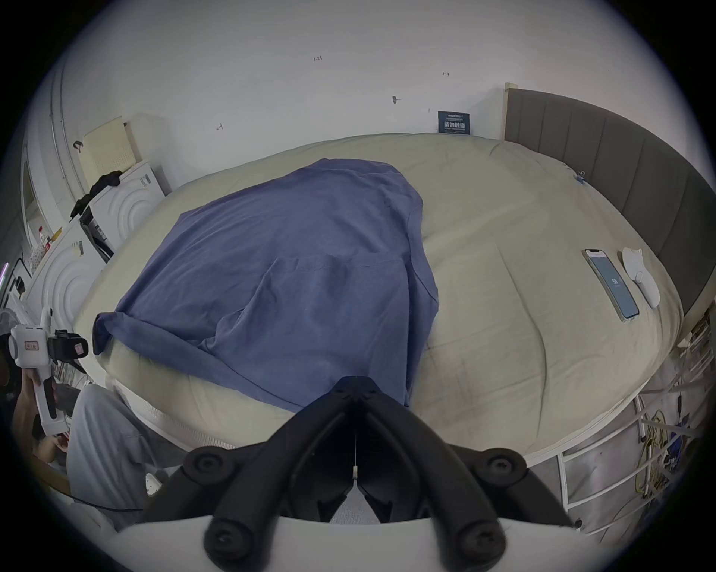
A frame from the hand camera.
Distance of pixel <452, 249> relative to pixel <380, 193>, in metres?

0.169 m

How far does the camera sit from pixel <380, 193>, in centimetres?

34.5 cm

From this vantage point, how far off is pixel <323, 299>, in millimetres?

204 mm

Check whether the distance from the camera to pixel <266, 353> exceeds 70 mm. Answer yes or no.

yes

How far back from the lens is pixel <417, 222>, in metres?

0.276 m

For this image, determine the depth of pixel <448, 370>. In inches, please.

6.3 in

